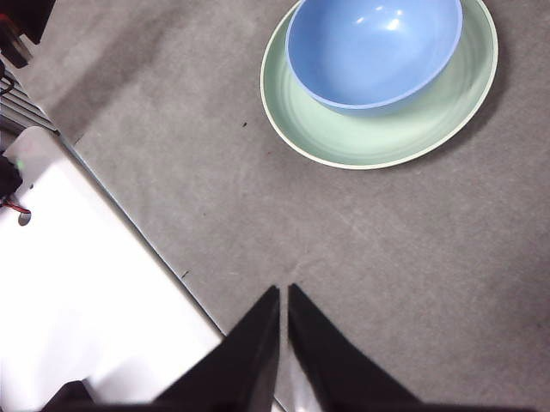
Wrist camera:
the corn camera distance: Not visible
bowl (x, y): x=374, y=51
